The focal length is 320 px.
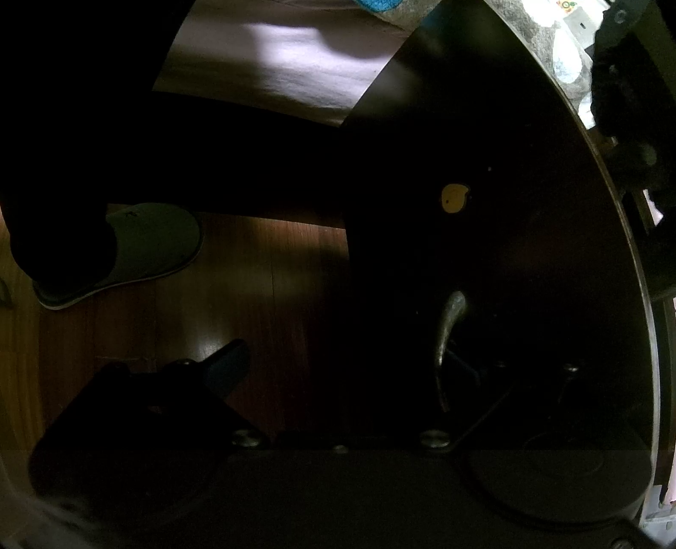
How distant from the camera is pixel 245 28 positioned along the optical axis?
18.7 centimetres

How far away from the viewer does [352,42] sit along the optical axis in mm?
224

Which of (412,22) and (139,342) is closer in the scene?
(412,22)

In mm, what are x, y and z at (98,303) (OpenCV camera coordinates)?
(-279, 34, 291)

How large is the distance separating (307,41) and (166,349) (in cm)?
34.4

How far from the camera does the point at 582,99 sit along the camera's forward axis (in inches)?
11.94

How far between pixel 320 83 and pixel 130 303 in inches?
12.33

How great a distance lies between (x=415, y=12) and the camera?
0.683 ft

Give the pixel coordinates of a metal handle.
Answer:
(454, 307)

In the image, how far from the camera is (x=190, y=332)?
0.34m

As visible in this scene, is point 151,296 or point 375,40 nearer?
point 375,40

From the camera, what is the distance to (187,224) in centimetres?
36.0

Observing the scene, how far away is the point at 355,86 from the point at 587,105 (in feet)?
1.18

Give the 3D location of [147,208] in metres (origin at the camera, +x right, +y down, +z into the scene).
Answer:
(-0.233, -0.081, 0.333)

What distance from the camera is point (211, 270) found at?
37.7 centimetres

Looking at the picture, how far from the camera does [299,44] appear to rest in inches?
8.39

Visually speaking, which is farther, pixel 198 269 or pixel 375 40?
pixel 198 269

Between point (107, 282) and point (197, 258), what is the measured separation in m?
0.12
